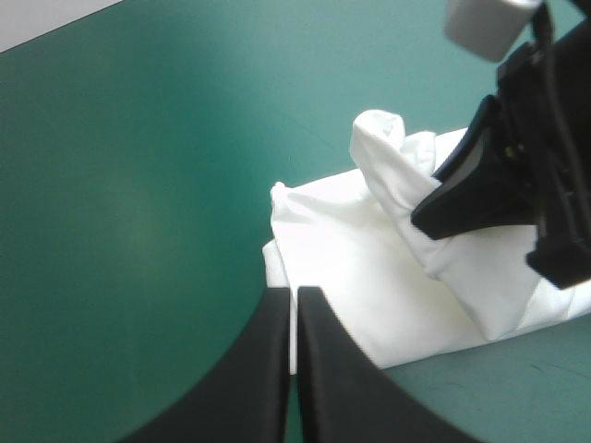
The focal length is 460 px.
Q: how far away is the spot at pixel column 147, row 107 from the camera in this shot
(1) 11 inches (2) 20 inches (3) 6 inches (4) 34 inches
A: (2) 20 inches
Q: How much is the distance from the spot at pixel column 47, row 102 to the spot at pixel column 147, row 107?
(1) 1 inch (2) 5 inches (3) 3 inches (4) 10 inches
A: (2) 5 inches
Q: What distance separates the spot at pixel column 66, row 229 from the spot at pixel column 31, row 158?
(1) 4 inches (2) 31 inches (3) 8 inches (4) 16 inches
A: (1) 4 inches
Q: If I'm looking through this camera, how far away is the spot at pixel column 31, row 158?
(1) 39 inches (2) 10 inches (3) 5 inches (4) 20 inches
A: (4) 20 inches
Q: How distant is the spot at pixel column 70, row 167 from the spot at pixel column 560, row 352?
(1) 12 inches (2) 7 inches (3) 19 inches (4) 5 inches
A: (3) 19 inches
